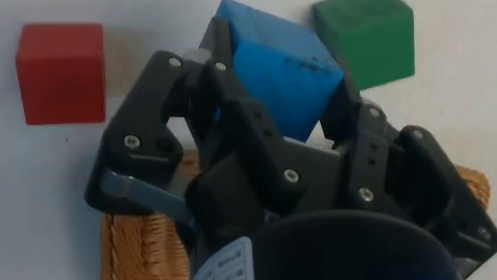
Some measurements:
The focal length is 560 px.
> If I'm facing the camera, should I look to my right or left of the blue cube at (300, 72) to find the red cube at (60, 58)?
Right
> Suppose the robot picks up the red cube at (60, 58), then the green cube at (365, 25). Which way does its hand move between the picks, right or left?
Right
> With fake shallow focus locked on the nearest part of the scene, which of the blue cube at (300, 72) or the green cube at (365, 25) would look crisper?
The blue cube
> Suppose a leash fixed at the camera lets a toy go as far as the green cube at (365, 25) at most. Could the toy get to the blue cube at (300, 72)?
Yes
